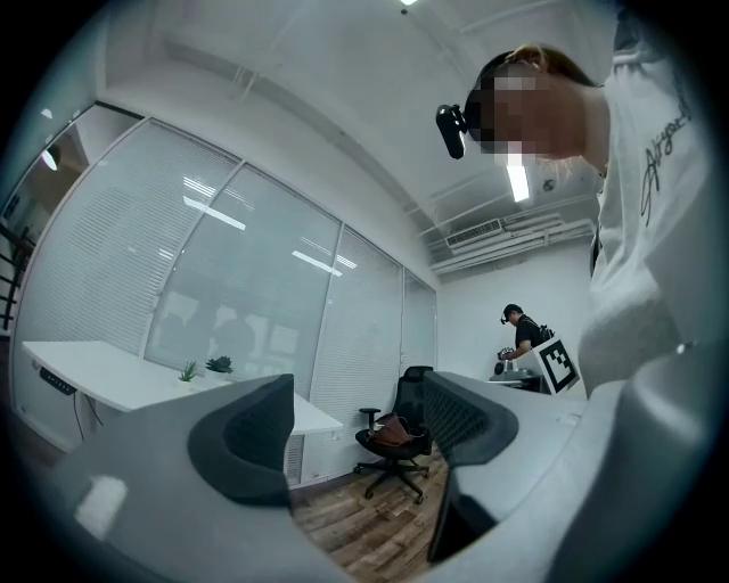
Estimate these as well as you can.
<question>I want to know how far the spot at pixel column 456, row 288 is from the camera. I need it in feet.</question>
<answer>9.5 feet</answer>
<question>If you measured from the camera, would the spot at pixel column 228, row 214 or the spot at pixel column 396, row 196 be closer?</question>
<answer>The spot at pixel column 228, row 214</answer>
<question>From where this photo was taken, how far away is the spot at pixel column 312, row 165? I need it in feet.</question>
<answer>5.0 feet</answer>
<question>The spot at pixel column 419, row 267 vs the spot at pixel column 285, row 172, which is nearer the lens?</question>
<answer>The spot at pixel column 285, row 172</answer>
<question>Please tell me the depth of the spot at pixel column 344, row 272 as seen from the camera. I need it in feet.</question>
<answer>5.1 feet</answer>
